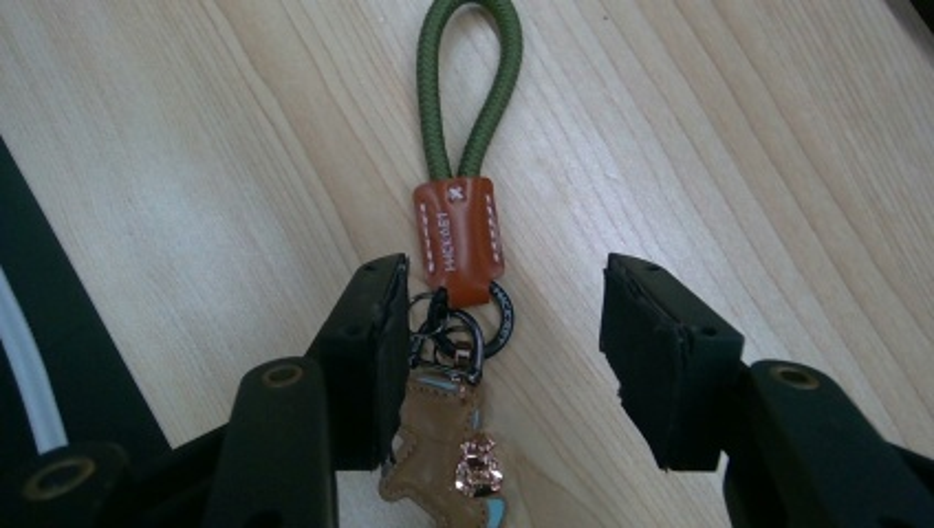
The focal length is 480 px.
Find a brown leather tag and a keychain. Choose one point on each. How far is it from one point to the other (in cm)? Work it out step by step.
Brown leather tag: pixel (454, 203), depth ≈ 14.7 cm
Keychain: pixel (441, 471), depth ≈ 15.5 cm
Gap across the image ≈ 8.6 cm
Depth gap = 15.5 − 14.7 = 0.8 cm
Total distance = √(gap across the image² + depth gap²) = √(8.6² + 0.8²) = 8.6 cm
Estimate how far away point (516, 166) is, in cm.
15.9
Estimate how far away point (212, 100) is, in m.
0.163
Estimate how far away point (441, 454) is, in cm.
15.5
